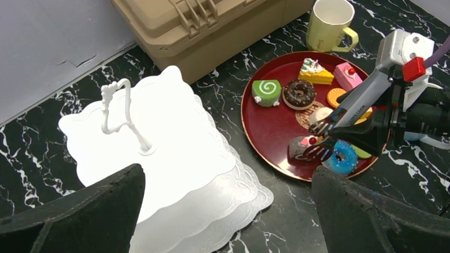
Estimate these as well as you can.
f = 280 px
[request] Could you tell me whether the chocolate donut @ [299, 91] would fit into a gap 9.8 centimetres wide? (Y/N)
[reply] Y
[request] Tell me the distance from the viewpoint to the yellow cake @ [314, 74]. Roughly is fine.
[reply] 60 centimetres
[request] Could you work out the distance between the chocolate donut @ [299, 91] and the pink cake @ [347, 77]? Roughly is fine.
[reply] 10 centimetres
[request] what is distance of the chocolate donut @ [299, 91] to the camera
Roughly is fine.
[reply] 60 centimetres
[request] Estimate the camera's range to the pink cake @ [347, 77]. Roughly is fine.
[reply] 59 centimetres
